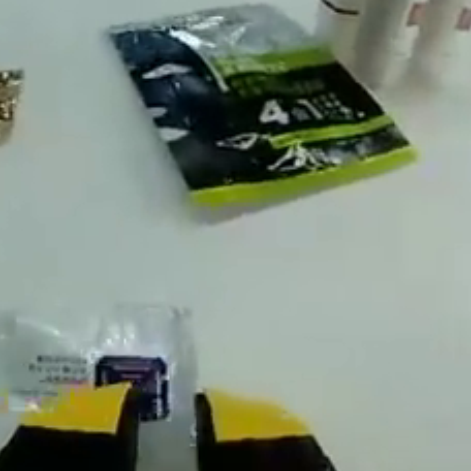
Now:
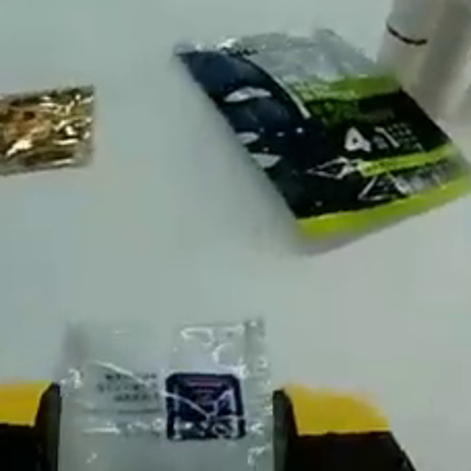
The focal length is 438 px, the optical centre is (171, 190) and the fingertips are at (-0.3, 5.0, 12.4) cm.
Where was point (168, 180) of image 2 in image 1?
[77, 156]
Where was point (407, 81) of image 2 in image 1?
[342, 52]
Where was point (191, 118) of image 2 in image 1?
[111, 96]
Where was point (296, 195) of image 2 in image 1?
[197, 167]
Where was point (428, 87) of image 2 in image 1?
[361, 58]
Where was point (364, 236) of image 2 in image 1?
[273, 207]
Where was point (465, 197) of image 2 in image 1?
[400, 169]
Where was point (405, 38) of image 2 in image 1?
[338, 8]
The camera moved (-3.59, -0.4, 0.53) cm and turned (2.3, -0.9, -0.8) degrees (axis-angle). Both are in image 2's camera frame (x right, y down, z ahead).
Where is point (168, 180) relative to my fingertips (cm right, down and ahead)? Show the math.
Match in image 1: (77, 156)
Lens distortion: small
With the camera's turn undone = (77, 156) rotated by (-2.3, 0.9, 0.8) degrees = (85, 172)
Shift in x = 85 − 168 = -83 px
Pixels from centre = 85 − 171 = -86 px
Depth = (focal length × move right − pixels from centre × move ahead) ÷ shift = (438 × (-3.59) − (-86) × 0.53) ÷ (-83) = (-1572.42 − (-45.58)) ÷ (-83) = -1526.84 ÷ (-83) = 18.4 cm
Right of the camera = (x − centre x) × depth ÷ focal length = (168 − 171) × 18.4 ÷ 438 = -0.1 cm
Down from the camera = (y − centre y) × depth ÷ focal length = (180 − 190) × 18.4 ÷ 438 = -0.4 cm
Offset = (right, down, depth) − fingertips = (-0.1, -0.4, 18.4) − (-0.3, 5.0, 12.4) = (0.2, -5.4, 6.0) cm
Is that point where the fingertips would close? no
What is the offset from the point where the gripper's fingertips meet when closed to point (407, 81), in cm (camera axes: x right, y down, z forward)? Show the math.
Match in image 1: (342, 52)
Lens distortion: too large to triangulate
Depth ≈ 22.6 cm
Right of the camera ≈ 14.0 cm
Down from the camera ≈ -6.5 cm
Offset = (right, down, depth) − fingertips = (14.0, -6.5, 22.6) − (-0.3, 5.0, 12.4) = (14.3, -11.5, 10.2) cm
Is that point where the fingertips would close? no
